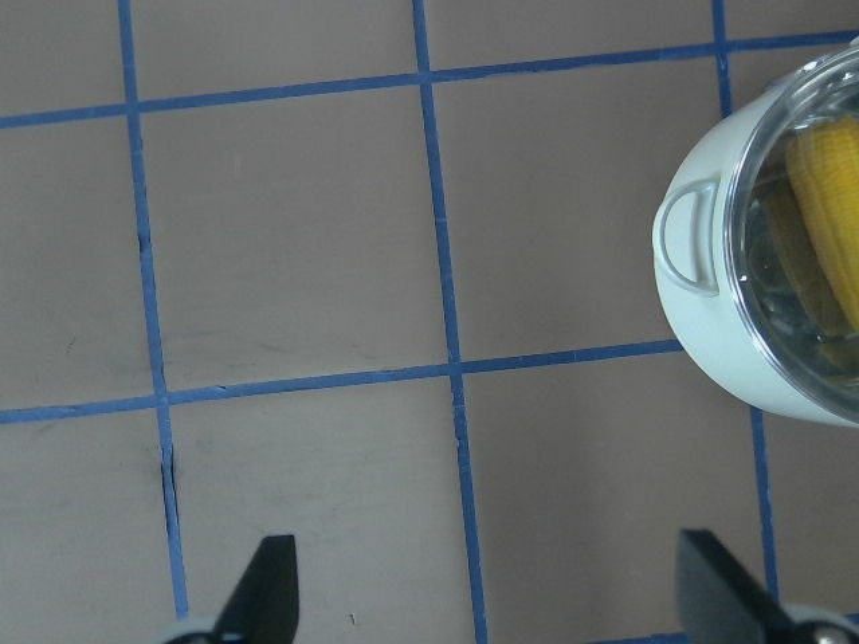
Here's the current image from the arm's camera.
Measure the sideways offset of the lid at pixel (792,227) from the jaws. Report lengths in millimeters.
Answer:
245 millimeters to the right.
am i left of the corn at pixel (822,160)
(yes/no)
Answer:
Yes.
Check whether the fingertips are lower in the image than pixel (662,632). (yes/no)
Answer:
No.
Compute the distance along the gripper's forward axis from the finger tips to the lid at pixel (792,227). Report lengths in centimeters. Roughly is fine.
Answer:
29 centimeters.
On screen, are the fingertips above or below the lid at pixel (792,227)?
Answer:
Below.
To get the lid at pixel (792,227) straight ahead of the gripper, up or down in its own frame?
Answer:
Up.
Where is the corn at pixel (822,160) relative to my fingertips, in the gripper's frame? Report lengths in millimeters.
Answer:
248 millimeters to the right, 140 millimeters up, 268 millimeters forward.
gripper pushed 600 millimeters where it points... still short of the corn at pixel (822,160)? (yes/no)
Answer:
No.
